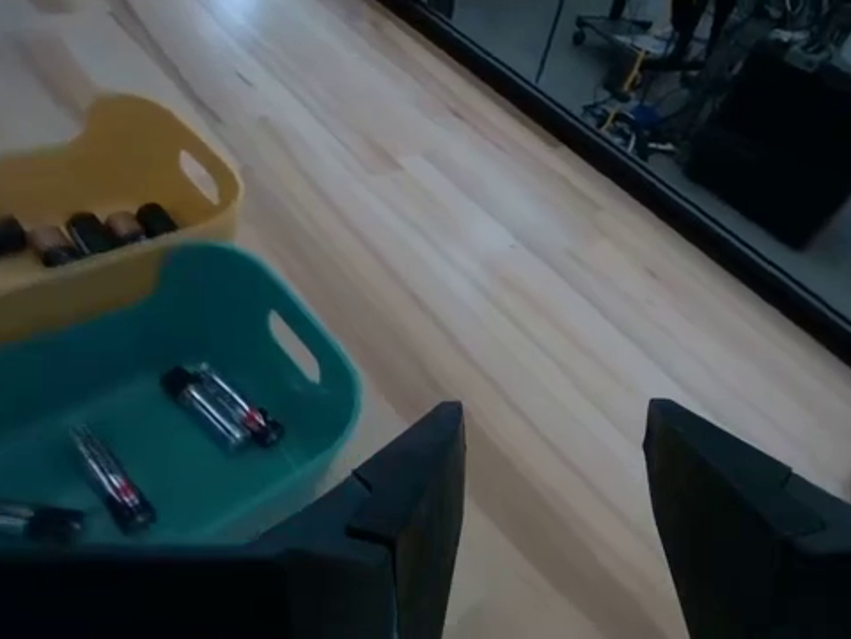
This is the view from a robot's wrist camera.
With the gripper at the image centre, which of its sides is less likely to bump the teal tray seen at column 2, row 400, left or right? Answer: right
If this photo were cropped to just its right half, would most of the small battery seen at column 128, row 506 survive the crop? Answer: no
